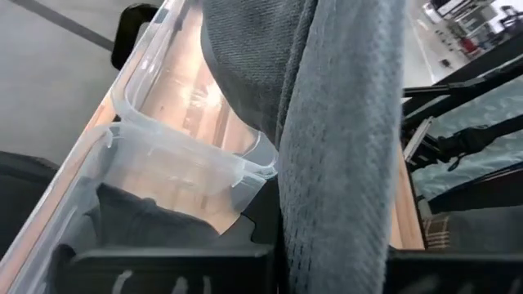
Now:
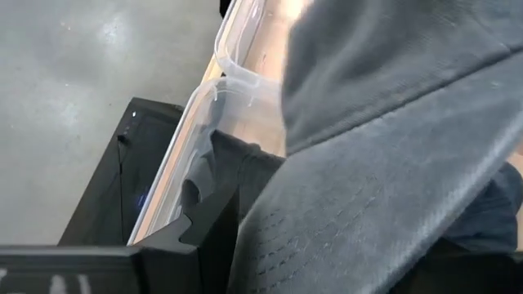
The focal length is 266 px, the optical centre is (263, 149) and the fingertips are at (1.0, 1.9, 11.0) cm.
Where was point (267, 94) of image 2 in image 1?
[169, 143]
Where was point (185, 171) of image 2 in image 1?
[59, 234]
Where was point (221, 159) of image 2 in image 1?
[107, 217]
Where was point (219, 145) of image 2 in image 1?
[106, 201]
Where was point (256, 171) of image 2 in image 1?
[150, 229]
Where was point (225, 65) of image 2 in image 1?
[123, 109]
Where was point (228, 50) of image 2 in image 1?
[127, 93]
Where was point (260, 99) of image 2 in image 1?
[161, 147]
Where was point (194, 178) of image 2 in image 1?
[72, 241]
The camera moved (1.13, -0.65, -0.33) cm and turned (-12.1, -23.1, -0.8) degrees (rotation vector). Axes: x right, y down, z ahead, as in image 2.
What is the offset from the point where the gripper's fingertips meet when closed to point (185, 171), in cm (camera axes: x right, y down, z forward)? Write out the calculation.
Same point in image 1: (59, 234)
Lens distortion: small, but there's too little parallax to triangulate reliably
Estimated depth ~ 23.8 cm
Right of the camera = (x - centre x) * depth / focal length = (185 - 263) * 23.8 / 266 = -7.0 cm
Down from the camera = (y - centre y) * depth / focal length = (171 - 149) * 23.8 / 266 = 2.0 cm
From the fingertips = (right, down, depth) - fingertips = (-7.0, 2.0, 23.8) - (1.0, 1.9, 11.0) = (-8.0, 0.1, 12.8) cm
Between the fingers? no
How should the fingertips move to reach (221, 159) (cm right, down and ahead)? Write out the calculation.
Same point in image 1: (107, 217)
Lens distortion: small, but there's too little parallax to triangulate reliably
Estimated depth ~ 33.0 cm
Right of the camera = (x - centre x) * depth / focal length = (221 - 263) * 33.0 / 266 = -5.2 cm
Down from the camera = (y - centre y) * depth / focal length = (159 - 149) * 33.0 / 266 = 1.2 cm
From the fingertips = (right, down, depth) - fingertips = (-5.2, 1.2, 33.0) - (1.0, 1.9, 11.0) = (-6.2, -0.7, 22.0) cm
Between the fingers? no
